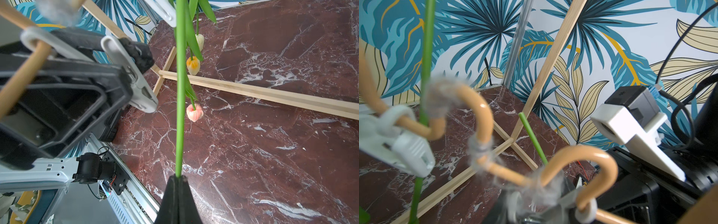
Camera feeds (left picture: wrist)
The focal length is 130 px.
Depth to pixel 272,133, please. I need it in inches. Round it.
12

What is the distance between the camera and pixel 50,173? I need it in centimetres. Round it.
34

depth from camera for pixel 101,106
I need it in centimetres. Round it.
8

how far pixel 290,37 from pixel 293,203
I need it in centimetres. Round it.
38

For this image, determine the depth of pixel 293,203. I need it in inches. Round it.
10

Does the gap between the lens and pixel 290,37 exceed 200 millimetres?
yep

